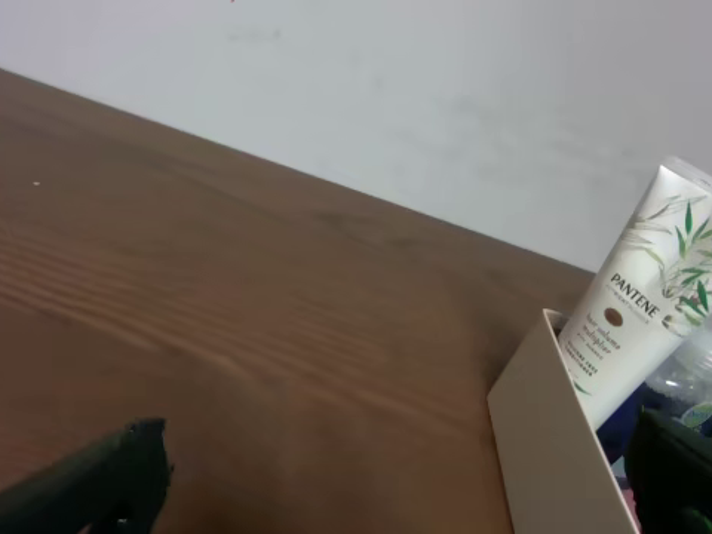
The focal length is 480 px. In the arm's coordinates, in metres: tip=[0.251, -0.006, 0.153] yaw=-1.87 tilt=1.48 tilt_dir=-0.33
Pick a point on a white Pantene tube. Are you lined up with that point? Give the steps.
White Pantene tube: at (702, 238)
Spot straight below the gripper: below the picture
Gap right in the picture ≈ 0.160 m
Gap up in the picture ≈ 0.150 m
Picture right, in the arm's axes = (cos(yaw), sin(yaw)) = (cos(-1.87), sin(-1.87)) = (-0.295, -0.956)
Picture up, in the arm's axes = (-sin(yaw), cos(yaw)) = (0.956, -0.295)
Move = gap right · picture right + gap up · picture up = 0.160 · (-0.295, -0.956) + 0.150 · (0.956, -0.295) = (0.096, -0.197) m
Target = tip + move = (0.251, -0.006) + (0.096, -0.197) = (0.347, -0.203) m
Distance to move = √(0.096² + (-0.197)²) = 0.219 m
Lined up (within 0.02 m)? 0.219 ≥ 0.02, so no
